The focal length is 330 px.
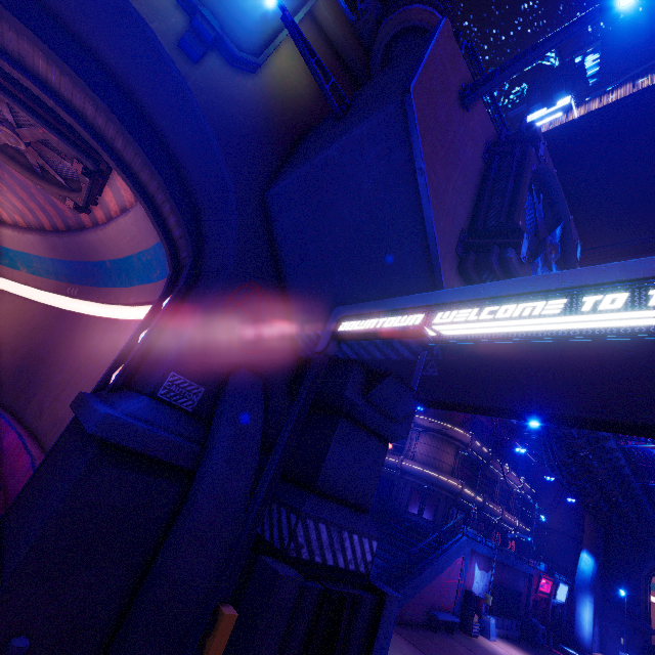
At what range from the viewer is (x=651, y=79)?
7525cm

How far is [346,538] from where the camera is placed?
7660 millimetres

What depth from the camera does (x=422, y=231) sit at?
6.14 metres

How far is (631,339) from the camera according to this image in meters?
2.80

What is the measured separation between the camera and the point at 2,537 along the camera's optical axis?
7.08m

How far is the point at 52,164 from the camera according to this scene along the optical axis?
543 inches

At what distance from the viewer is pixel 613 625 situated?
110ft

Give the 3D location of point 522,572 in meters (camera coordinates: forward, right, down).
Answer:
(26.08, 15.52, 19.52)

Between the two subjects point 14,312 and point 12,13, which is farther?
point 14,312

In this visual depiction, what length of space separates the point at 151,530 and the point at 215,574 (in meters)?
1.63

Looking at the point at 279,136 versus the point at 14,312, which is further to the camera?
the point at 14,312

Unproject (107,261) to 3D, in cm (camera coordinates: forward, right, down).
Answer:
(1820, -1220, -367)

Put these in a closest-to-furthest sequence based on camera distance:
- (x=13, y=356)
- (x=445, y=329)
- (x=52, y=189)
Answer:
1. (x=445, y=329)
2. (x=52, y=189)
3. (x=13, y=356)

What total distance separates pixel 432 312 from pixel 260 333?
565 cm

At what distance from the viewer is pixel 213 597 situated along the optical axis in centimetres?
442

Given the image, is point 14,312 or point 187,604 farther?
point 14,312

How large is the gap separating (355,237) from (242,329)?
3.85m

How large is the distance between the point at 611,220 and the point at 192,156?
82220 millimetres

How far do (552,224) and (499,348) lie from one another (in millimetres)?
7376

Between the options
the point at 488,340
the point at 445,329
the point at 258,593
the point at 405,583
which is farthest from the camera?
the point at 405,583

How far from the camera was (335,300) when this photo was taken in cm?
823

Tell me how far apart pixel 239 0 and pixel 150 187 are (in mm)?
6012

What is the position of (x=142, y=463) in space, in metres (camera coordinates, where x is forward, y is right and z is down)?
(6.67, -3.76, 2.76)
